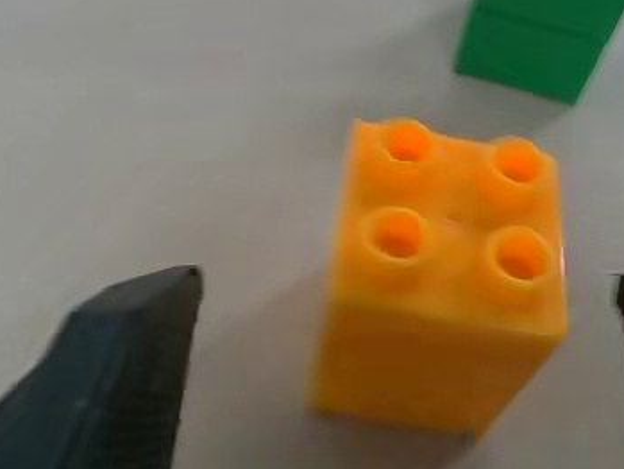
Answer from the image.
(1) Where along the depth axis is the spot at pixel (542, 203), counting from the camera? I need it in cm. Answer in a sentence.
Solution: The spot at pixel (542, 203) sits 10.0 cm from the camera.
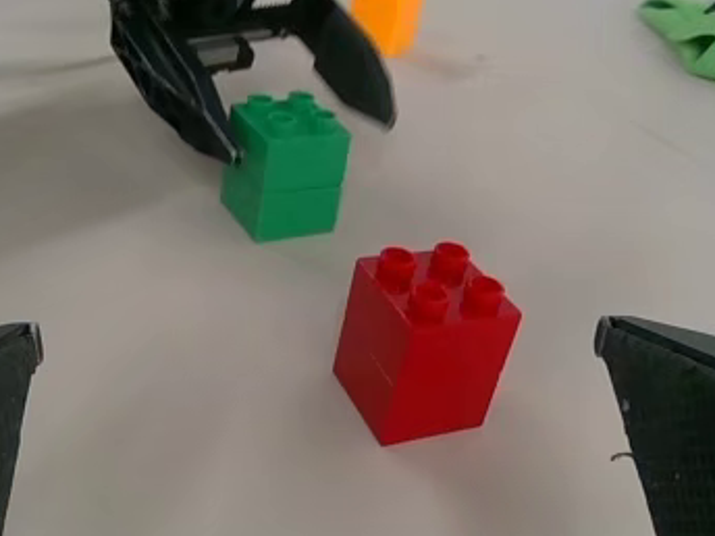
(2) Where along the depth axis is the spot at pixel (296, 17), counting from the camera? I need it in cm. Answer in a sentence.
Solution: The spot at pixel (296, 17) sits 34.4 cm from the camera.
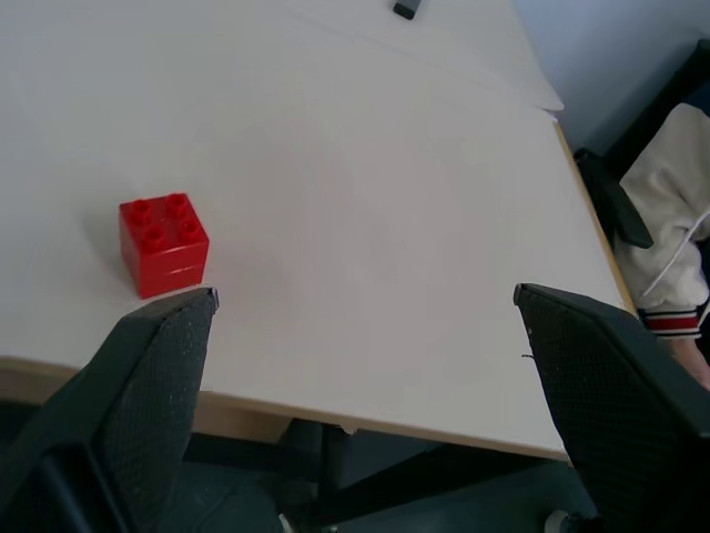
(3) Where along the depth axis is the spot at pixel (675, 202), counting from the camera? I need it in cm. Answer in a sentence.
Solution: The spot at pixel (675, 202) sits 78.2 cm from the camera.
